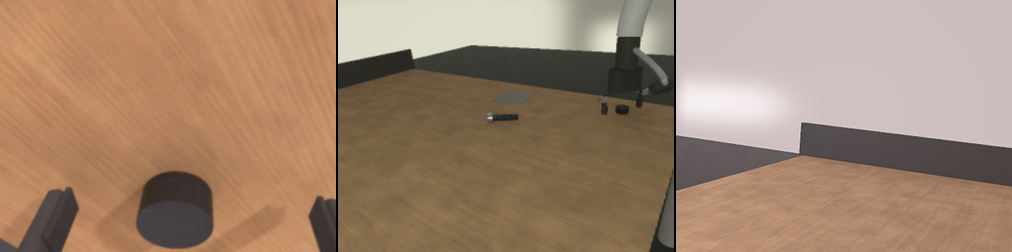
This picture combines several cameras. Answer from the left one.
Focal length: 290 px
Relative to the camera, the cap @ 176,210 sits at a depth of 11.9 cm.
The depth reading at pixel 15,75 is 11.0 cm.
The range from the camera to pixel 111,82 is 10.8 cm.
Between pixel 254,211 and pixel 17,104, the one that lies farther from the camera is pixel 254,211.
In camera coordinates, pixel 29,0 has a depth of 9.4 cm.
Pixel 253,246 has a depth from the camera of 15.8 cm.
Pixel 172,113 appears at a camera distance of 11.2 cm.
